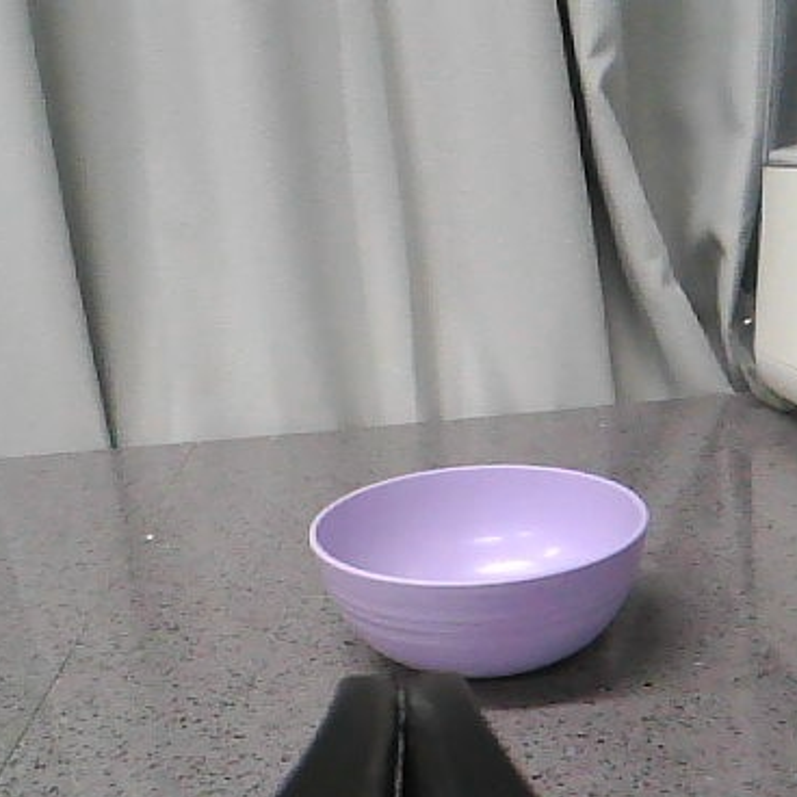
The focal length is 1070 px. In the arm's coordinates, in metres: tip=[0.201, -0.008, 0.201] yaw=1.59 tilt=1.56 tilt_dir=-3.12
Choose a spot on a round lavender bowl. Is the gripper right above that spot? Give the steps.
Round lavender bowl: at (481, 564)
Spot straight below the gripper: below the image
Gap right in the image ≈ 0.032 m
Gap up in the image ≈ 0.334 m
Image right, in the arm's axes = (cos(yaw), sin(yaw)) = (cos(1.59), sin(1.59)) = (-0.019, 1.000)
Image up, in the arm's axes = (-sin(yaw), cos(yaw)) = (-1.000, -0.019)
Move = gap right × image right + gap up × image up = 0.032 × (-0.019, 1.000) + 0.334 × (-1.000, -0.019) = (-0.335, 0.026) m
Target = tip + move = (0.201, -0.008) + (-0.335, 0.026) = (-0.134, 0.018) m
Distance to move = √((-0.335)² + 0.026²) = 0.336 m
Lined up (within 0.02 m)? 0.336 ≥ 0.02, so no
